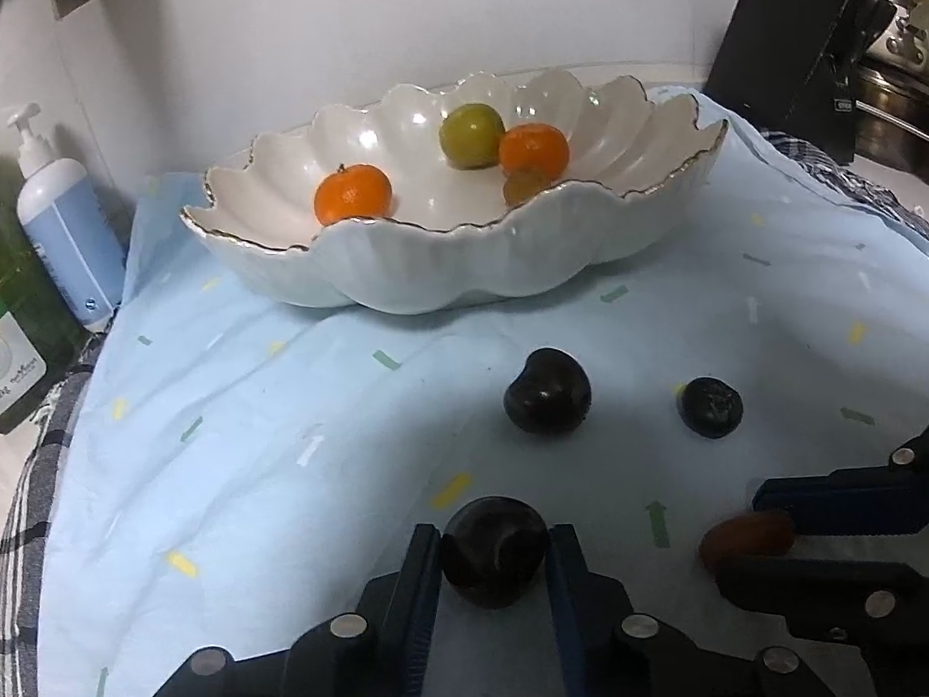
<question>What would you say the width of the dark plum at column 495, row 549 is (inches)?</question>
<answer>About 1 inch.</answer>
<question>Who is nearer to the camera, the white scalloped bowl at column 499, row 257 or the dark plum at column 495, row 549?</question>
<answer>The dark plum.</answer>
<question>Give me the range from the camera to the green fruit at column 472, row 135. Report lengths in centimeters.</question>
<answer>About 28 centimeters.</answer>
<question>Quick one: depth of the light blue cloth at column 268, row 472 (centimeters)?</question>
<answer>About 16 centimeters.</answer>
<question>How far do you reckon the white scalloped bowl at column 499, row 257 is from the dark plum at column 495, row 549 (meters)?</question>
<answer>About 0.09 meters.</answer>
